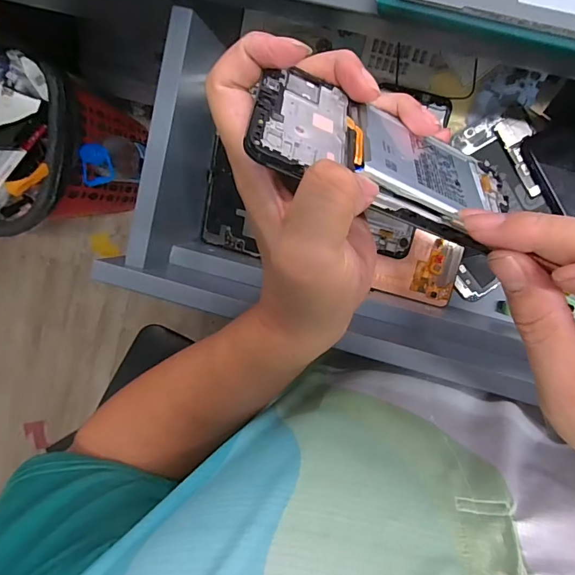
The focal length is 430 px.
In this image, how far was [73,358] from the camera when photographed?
120.6 centimetres

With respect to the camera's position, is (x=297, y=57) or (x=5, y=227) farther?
(x=5, y=227)

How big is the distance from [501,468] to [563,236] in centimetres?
15.6

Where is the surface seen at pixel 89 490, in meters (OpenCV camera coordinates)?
(-0.117, 0.122, 0.290)

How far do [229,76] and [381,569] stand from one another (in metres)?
0.231

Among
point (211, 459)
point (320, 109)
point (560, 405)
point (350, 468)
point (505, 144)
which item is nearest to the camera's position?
point (560, 405)

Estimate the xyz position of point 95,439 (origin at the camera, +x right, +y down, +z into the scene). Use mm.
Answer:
(-132, 106, 334)

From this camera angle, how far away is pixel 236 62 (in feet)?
0.656

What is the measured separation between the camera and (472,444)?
0.856ft

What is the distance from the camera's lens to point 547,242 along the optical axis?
14.9 centimetres

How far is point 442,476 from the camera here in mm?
236

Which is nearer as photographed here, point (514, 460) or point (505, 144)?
point (514, 460)

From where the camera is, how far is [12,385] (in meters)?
1.258

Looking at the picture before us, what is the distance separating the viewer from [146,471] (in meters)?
0.316

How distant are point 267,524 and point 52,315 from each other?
116.9cm

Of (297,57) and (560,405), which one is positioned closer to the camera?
(560,405)

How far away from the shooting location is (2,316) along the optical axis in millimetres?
1236

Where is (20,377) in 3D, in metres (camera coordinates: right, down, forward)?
(-0.688, 0.230, 1.254)

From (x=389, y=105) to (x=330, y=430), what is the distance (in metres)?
0.192

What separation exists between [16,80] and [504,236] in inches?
33.16

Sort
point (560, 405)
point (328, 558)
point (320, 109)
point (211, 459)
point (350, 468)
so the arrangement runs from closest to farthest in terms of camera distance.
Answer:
point (560, 405) < point (328, 558) < point (320, 109) < point (350, 468) < point (211, 459)

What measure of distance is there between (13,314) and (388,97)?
1262 mm

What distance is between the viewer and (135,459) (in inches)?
12.46
